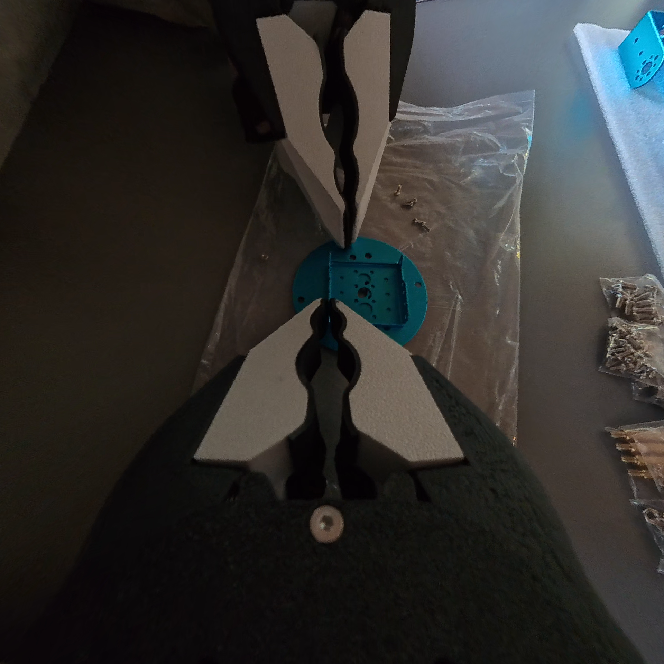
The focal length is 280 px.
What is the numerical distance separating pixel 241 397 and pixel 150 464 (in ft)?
0.083

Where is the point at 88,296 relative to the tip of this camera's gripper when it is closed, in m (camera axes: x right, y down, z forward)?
(-0.134, -0.005, 0.002)

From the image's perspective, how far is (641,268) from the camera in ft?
0.636

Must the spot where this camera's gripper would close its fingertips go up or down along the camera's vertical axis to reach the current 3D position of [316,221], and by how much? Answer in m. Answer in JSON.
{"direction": "up", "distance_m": 0.057}

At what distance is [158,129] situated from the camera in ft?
0.633

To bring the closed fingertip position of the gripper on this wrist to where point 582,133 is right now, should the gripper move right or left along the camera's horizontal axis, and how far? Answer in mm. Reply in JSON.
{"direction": "right", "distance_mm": 207}

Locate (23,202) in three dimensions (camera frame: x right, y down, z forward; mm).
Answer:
(-185, -78, 167)

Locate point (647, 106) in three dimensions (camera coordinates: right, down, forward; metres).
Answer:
(0.273, -0.195, 0.241)

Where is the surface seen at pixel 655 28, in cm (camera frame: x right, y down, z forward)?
(26.9, -25.3, 23.2)

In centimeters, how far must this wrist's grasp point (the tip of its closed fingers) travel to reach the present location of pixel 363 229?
6.5

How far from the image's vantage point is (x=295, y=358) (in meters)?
0.094

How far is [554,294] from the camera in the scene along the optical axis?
182 millimetres

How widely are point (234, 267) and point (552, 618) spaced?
175mm

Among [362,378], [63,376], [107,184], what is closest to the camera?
[362,378]

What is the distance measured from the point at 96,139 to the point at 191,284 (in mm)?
128

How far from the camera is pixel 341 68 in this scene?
0.427ft

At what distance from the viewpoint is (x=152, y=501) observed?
0.185 feet

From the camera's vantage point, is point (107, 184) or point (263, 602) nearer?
point (263, 602)

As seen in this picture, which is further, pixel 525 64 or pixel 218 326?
pixel 525 64

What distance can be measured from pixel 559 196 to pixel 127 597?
0.294 meters

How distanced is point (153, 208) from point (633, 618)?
1.094ft

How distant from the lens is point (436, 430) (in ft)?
0.231

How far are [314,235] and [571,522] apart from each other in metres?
0.211

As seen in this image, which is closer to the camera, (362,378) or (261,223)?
(362,378)

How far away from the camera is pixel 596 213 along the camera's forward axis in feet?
0.674

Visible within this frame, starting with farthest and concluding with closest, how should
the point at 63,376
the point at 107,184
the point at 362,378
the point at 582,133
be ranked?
1. the point at 582,133
2. the point at 107,184
3. the point at 63,376
4. the point at 362,378

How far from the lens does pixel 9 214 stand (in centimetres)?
16.4
